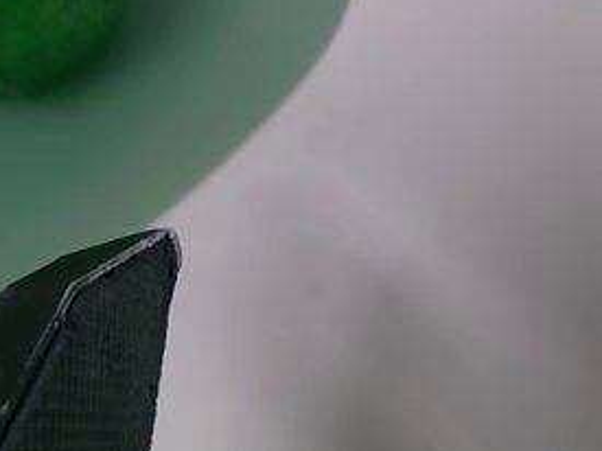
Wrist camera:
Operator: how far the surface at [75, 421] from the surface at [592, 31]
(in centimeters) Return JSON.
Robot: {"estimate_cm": 17.1}
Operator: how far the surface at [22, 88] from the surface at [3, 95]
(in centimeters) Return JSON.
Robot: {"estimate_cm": 0.4}
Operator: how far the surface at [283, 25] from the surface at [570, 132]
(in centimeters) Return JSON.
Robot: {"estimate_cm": 7.1}
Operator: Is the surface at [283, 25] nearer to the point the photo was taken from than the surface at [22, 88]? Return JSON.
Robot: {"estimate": false}
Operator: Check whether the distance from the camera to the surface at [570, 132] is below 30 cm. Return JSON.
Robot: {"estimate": true}
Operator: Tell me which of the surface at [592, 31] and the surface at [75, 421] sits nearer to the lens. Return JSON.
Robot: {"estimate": "surface at [75, 421]"}
